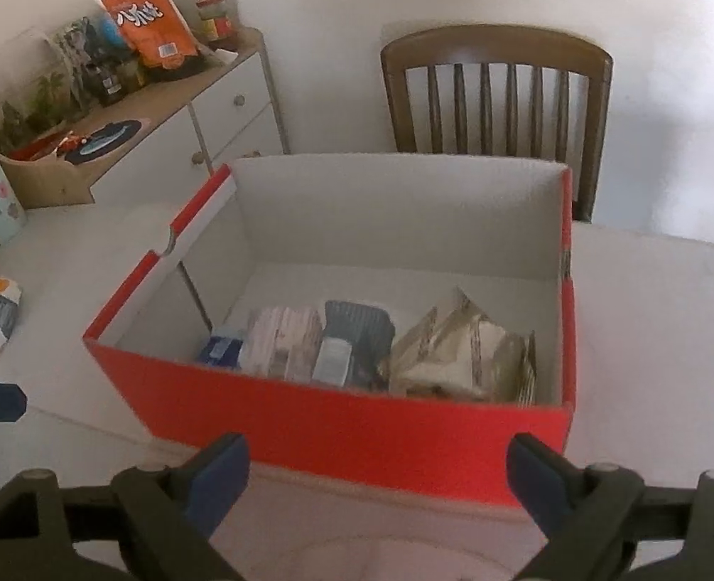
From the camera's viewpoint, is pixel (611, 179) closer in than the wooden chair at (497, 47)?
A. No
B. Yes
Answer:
A
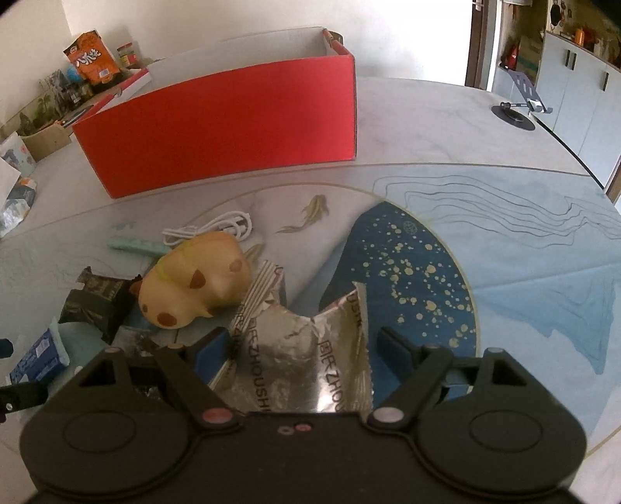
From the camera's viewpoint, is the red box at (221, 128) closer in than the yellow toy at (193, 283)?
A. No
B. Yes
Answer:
A
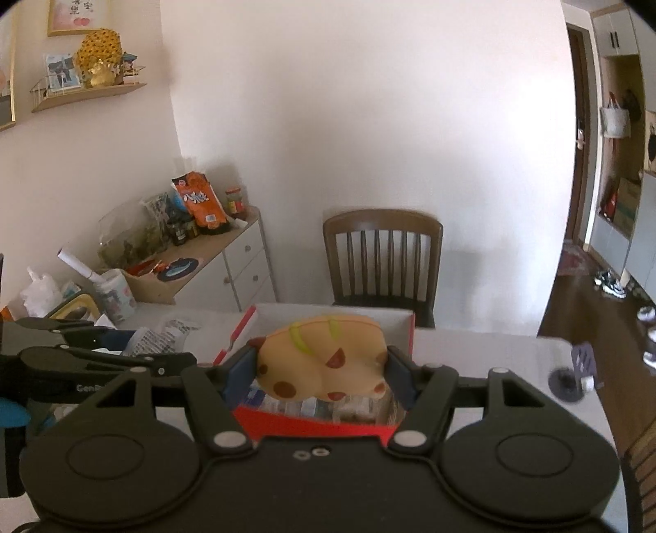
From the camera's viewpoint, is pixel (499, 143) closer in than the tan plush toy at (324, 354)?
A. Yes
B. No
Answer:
B
